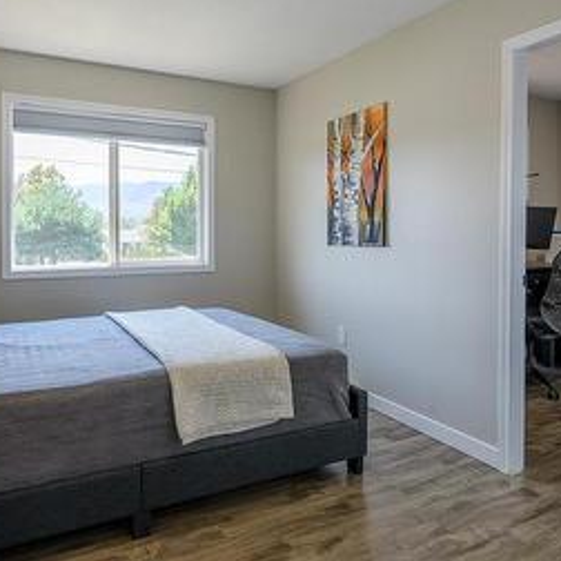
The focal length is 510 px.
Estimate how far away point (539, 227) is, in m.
4.23
